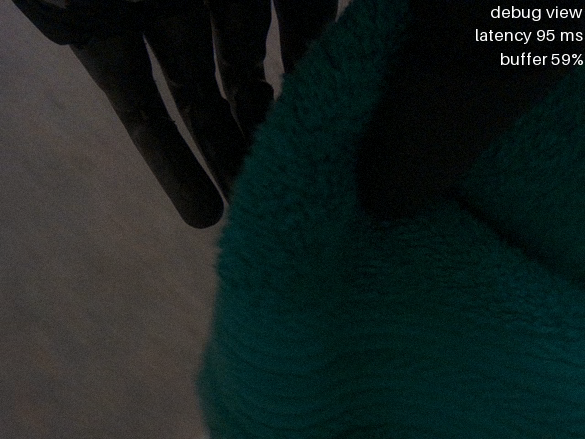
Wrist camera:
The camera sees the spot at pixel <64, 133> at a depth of 0.45 m.
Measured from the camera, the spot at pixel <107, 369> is 0.46 m away.
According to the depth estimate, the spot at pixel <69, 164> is 0.45 m from the camera.
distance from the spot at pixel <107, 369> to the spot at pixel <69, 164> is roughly 0.27 m
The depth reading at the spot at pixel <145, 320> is 0.48 m.
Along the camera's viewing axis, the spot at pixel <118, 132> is 0.48 m out.
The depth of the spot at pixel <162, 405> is 0.48 m.
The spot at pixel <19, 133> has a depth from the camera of 0.43 m.
